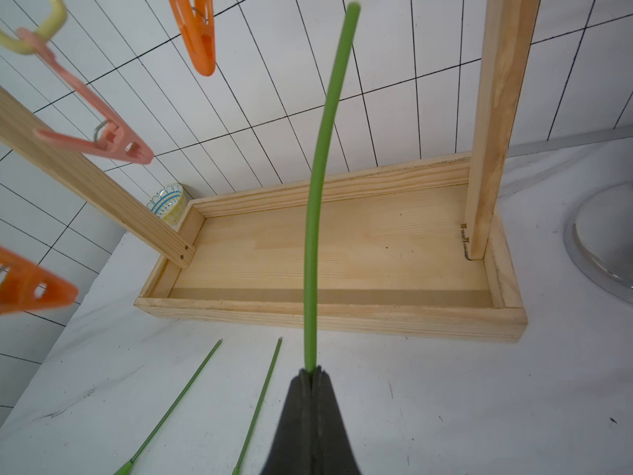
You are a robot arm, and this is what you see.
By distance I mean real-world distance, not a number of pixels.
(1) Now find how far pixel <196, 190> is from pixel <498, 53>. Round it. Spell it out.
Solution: sixty-six centimetres
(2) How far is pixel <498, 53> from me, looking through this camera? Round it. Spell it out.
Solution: seventeen centimetres
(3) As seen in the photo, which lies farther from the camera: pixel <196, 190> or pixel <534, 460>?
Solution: pixel <196, 190>
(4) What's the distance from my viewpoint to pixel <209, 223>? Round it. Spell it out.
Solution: sixty centimetres
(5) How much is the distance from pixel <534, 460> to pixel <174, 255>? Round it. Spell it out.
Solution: fifty-seven centimetres
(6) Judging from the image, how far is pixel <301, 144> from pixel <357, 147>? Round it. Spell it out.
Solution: eleven centimetres
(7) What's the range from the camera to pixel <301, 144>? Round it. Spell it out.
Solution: fifty-two centimetres
